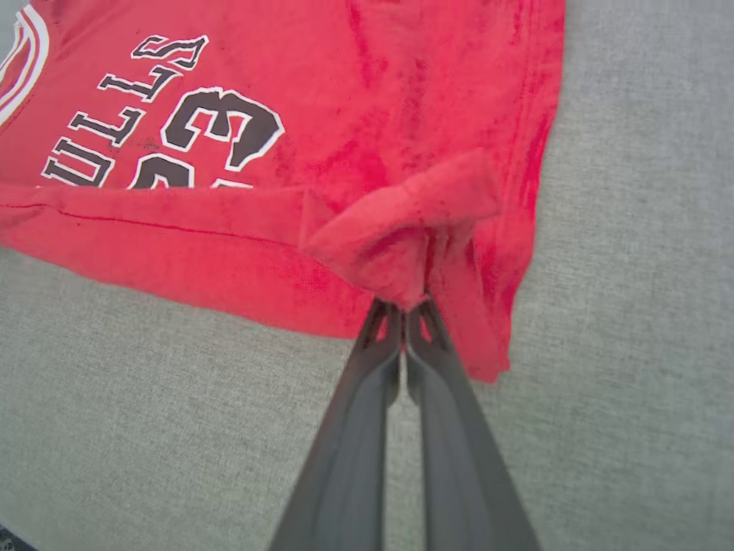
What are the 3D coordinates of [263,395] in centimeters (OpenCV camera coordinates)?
(-4.5, 5.2, 16.6)

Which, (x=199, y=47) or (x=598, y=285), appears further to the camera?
(x=199, y=47)

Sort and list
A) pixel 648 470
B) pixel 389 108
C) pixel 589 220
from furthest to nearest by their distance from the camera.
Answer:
pixel 389 108 > pixel 589 220 > pixel 648 470

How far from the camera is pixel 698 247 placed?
0.138 m

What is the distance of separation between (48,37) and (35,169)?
0.456ft

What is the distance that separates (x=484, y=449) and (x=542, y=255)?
0.375 feet

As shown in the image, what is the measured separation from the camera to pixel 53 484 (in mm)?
188

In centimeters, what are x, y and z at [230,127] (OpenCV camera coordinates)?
(-7.5, -8.2, 21.2)

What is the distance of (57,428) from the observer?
19.3 centimetres

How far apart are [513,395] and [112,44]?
34.5 centimetres

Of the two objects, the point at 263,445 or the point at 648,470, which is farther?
the point at 263,445

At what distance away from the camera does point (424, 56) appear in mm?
190

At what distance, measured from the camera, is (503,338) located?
0.472 ft

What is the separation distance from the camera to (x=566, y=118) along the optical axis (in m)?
0.169

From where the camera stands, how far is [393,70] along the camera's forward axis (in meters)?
0.186

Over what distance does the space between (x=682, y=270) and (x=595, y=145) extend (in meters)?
0.066

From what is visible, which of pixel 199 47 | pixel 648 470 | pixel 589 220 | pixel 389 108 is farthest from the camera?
pixel 199 47

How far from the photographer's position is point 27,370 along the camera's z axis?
206 mm

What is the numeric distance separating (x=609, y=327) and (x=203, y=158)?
0.213 meters

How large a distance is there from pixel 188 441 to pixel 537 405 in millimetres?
150

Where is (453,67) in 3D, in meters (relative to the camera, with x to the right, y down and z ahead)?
(0.044, -0.106, 0.186)

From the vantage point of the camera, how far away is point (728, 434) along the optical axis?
0.119m

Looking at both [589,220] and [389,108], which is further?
[389,108]
